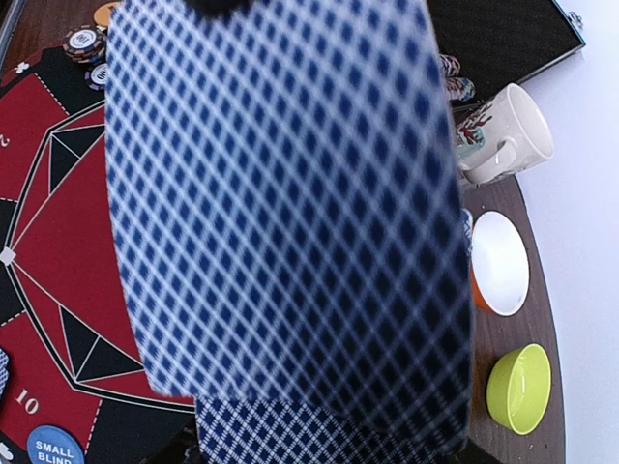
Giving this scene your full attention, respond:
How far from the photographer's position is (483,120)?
305mm

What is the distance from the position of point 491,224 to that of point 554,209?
0.21 metres

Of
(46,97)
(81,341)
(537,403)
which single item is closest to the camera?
(81,341)

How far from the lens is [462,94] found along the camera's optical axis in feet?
1.35

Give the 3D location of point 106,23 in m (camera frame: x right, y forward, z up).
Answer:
(-0.218, 0.251, 0.217)

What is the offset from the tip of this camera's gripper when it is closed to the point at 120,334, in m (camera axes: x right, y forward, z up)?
(-0.143, 0.111, -0.022)

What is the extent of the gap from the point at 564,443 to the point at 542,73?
0.67m

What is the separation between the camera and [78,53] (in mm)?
211

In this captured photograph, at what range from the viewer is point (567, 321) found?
42.4cm

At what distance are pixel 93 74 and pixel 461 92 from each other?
0.46m

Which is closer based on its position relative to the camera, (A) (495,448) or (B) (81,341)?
(B) (81,341)

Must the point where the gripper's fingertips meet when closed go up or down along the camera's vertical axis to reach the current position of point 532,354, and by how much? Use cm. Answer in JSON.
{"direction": "down", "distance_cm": 10.4}

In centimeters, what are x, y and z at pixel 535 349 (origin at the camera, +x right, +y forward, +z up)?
(27.7, 32.7, -15.0)

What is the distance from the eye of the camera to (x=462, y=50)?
1.449ft

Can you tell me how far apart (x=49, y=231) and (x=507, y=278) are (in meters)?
0.47

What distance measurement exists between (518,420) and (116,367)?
44.1 cm

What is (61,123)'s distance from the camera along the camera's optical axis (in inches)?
8.55

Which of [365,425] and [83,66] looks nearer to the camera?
[365,425]

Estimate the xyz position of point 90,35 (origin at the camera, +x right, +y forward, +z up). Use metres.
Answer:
(-0.207, 0.218, 0.180)

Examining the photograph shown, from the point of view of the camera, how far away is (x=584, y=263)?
398 millimetres

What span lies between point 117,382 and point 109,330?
39mm

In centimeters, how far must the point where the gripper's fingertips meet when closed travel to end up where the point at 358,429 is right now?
3.2

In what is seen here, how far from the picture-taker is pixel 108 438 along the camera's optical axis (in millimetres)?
174

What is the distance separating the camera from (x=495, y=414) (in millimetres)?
299

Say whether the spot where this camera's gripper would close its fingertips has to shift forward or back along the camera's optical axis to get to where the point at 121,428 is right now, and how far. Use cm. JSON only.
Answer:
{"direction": "forward", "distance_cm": 9.0}

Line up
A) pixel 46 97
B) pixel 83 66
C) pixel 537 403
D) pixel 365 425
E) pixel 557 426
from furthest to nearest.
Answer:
1. pixel 557 426
2. pixel 537 403
3. pixel 83 66
4. pixel 46 97
5. pixel 365 425

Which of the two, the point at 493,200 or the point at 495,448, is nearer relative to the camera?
the point at 495,448
